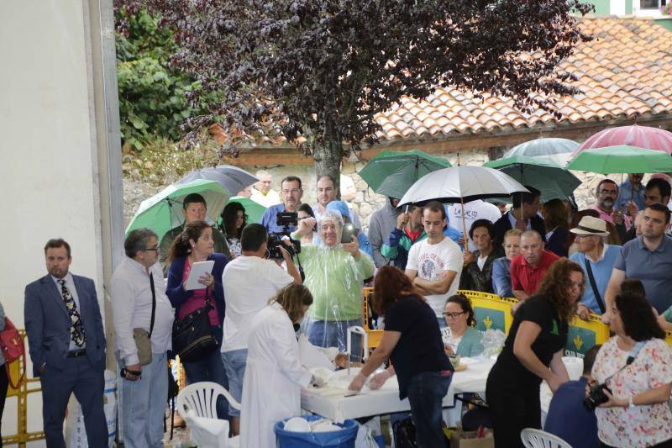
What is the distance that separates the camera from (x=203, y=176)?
33.4 ft

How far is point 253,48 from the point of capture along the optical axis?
32.2ft

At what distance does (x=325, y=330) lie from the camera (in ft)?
26.1

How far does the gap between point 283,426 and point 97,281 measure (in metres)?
2.67

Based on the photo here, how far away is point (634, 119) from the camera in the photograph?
15234 millimetres

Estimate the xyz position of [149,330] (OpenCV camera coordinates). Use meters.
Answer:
(-1.52, 0.87, 7.33)

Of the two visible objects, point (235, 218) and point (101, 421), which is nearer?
point (101, 421)

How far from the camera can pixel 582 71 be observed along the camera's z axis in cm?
1695

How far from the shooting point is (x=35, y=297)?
711 centimetres

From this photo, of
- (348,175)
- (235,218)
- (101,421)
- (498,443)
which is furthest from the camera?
(348,175)

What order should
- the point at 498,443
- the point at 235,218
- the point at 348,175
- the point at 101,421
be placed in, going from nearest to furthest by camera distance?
the point at 498,443
the point at 101,421
the point at 235,218
the point at 348,175

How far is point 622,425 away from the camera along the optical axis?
17.5ft

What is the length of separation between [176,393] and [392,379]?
2340 millimetres

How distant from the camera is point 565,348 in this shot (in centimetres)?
751

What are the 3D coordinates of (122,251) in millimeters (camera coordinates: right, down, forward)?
(-1944, 252, 8188)

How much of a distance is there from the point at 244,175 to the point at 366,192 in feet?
15.4

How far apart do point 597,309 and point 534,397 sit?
213 cm

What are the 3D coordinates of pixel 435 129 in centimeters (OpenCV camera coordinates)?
(161, -152, 1458)

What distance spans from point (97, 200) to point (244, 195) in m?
4.78

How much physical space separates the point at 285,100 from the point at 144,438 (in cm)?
422

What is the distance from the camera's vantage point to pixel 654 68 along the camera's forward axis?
17.0m

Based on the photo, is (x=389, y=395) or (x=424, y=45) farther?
(x=424, y=45)

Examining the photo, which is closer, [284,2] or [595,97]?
[284,2]
